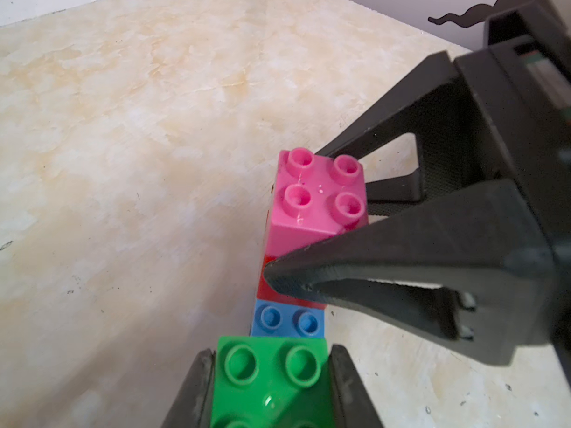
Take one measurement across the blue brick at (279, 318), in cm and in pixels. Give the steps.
Physical span ≈ 2.8 cm
Opposite edges: (253, 318), (324, 319)
Apparent span = √((324 − 253)² + (319 − 318)²) = 71 px
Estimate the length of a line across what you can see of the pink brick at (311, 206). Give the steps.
Physical span ≈ 3.0 cm
Opposite edges: (272, 200), (367, 215)
Apparent span = √((367 − 272)² + (215 − 200)²) = 96 px
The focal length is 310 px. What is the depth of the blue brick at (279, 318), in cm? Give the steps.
Distance from the camera = focal length × physical span / apparent span = 310 × 2.8 / 71 = 12.2 cm
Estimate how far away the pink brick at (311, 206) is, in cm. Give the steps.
Distance from the camera = focal length × physical span / apparent span = 310 × 3.0 / 96 = 9.7 cm
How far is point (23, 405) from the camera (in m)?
0.16
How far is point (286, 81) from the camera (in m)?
0.37
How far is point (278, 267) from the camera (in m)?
0.11
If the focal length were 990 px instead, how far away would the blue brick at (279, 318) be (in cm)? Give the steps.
Distance from the camera = focal length × physical span / apparent span = 990 × 2.8 / 71 = 39.0 cm
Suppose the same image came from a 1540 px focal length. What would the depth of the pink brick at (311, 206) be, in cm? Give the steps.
Distance from the camera = focal length × physical span / apparent span = 1540 × 3.0 / 96 = 48.1 cm
